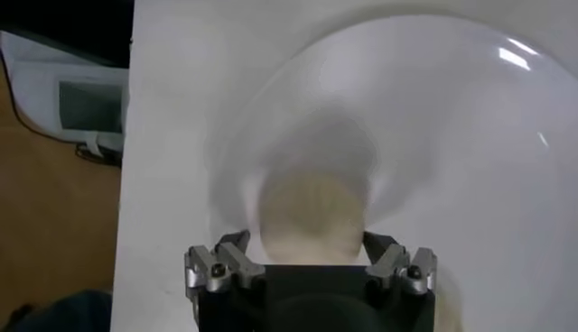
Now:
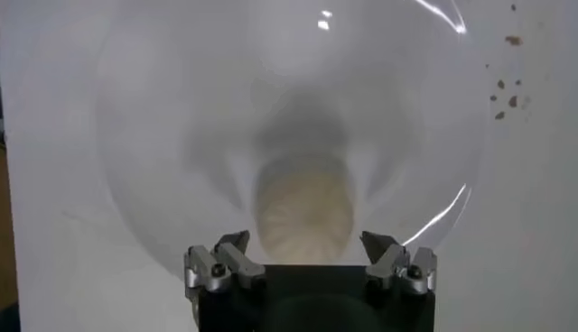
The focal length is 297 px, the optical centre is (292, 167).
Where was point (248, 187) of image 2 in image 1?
hidden
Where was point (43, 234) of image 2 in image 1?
[139, 303]
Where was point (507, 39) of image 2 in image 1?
out of view
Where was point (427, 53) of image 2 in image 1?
[563, 172]
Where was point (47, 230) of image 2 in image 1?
[143, 300]
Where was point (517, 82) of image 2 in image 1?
out of view
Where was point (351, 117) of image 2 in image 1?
[467, 229]
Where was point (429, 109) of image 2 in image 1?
[557, 231]
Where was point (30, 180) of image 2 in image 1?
[135, 249]
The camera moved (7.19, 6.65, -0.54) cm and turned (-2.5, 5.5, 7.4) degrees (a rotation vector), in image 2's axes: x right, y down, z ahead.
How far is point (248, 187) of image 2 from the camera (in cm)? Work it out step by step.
In image 1: hidden, so can't triangulate
Estimated depth ≈ 25.6 cm
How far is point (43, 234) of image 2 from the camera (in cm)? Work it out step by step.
In image 1: (139, 303)
Lens distortion: small
Without the rotation = (139, 303) rotated by (2.5, -5.5, -7.4) degrees = (124, 315)
Parallax in x = 124 − 43 = 81 px
Pixels from centre = 124 − 292 = -168 px
Depth = (focal length × move right − pixels from centre × move ahead) / parallax = (297 × 7.19 − (-168) × (-0.54)) / 81 = (2135.43 − 90.72) / 81 = 2044.71 / 81 = 25.2 cm
